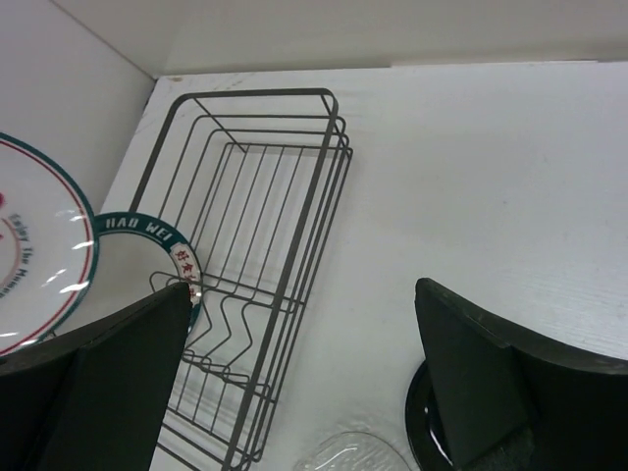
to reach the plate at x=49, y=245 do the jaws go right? no
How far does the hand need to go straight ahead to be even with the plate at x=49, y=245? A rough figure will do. It's 5 inches.
